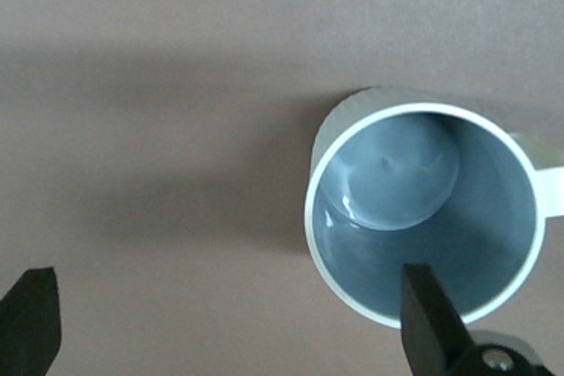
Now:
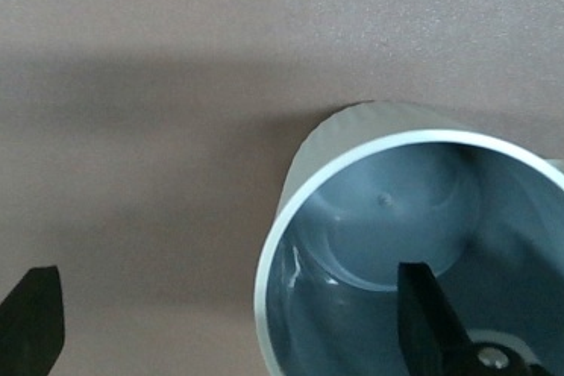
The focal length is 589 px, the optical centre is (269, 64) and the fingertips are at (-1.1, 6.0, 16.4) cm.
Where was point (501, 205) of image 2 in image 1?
[473, 167]
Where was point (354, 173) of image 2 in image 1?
[363, 138]
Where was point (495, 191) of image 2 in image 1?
[469, 156]
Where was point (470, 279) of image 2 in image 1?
[446, 225]
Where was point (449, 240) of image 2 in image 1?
[434, 195]
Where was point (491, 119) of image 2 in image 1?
[469, 102]
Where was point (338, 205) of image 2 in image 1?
[352, 165]
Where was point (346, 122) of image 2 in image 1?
[359, 99]
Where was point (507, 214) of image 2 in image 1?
[476, 175]
